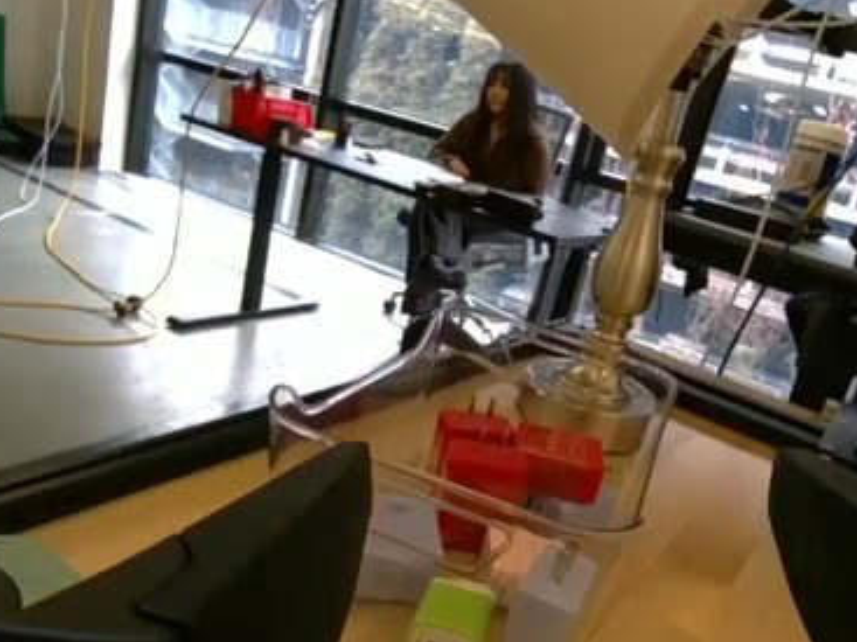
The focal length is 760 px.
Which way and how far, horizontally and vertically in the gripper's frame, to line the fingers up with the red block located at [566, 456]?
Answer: right: 3.0 centimeters, down: 16.3 centimeters
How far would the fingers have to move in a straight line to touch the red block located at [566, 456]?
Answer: approximately 35.2 centimeters
